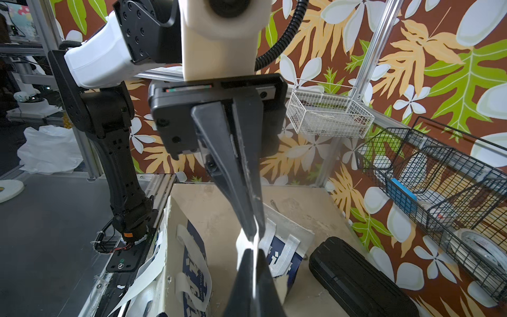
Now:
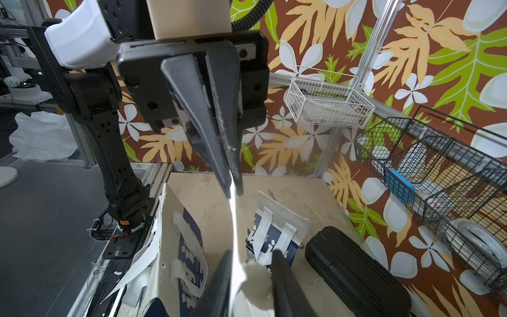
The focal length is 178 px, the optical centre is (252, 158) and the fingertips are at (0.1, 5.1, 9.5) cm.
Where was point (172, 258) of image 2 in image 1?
[177, 272]
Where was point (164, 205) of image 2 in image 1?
[169, 218]
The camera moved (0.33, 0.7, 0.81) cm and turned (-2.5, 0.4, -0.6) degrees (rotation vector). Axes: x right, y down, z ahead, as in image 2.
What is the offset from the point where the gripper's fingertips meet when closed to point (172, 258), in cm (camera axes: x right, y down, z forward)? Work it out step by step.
Same point in image 1: (177, 272)
Lens distortion: small
Without the rotation = (177, 272) rotated by (2.5, -0.4, 0.6) degrees = (176, 261)
Disparity in x = 176 − 172 = 4 px, too small to triangulate
Depth ≈ 28.7 cm
Right of the camera ≈ -12.9 cm
Down from the camera ≈ 15.2 cm
From the fingertips = (right, down, depth) − fingertips = (-12.9, 15.2, 28.7) − (0.1, 5.1, 9.5) = (-13.0, 10.1, 19.2) cm
Would the fingertips close on that exact spot? no
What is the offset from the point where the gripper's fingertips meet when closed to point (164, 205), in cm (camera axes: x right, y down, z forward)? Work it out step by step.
Same point in image 1: (169, 218)
Lens distortion: small
Without the rotation = (169, 218) rotated by (2.5, -0.4, 0.6) degrees = (168, 209)
Disparity in x = 168 − 164 = 4 px, too small to triangulate
Depth ≈ 31.2 cm
Right of the camera ≈ -15.5 cm
Down from the camera ≈ 7.7 cm
From the fingertips = (right, down, depth) − fingertips = (-15.5, 7.7, 31.2) − (0.1, 5.1, 9.5) = (-15.6, 2.6, 21.7) cm
Would the fingertips close on that exact spot? no
